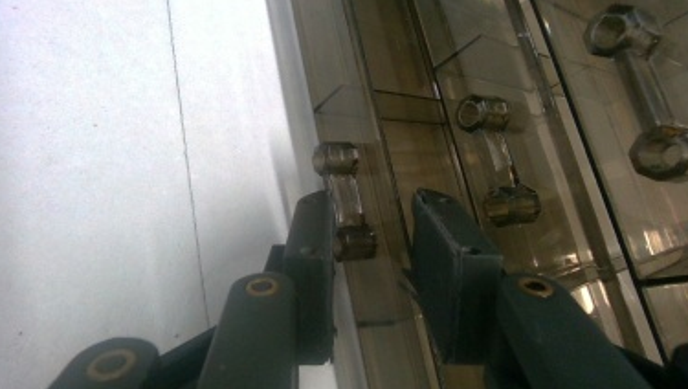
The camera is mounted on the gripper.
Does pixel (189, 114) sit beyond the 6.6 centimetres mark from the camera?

yes

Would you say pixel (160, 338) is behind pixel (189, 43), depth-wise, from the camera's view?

no

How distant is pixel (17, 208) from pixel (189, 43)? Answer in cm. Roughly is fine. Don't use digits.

seven centimetres

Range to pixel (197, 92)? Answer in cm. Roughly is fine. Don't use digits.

twelve centimetres

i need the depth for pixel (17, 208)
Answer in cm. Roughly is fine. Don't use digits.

nine centimetres

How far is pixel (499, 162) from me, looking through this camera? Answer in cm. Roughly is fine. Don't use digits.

eight centimetres

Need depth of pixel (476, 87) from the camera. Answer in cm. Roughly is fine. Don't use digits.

nine centimetres

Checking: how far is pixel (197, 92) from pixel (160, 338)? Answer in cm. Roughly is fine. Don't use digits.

seven centimetres

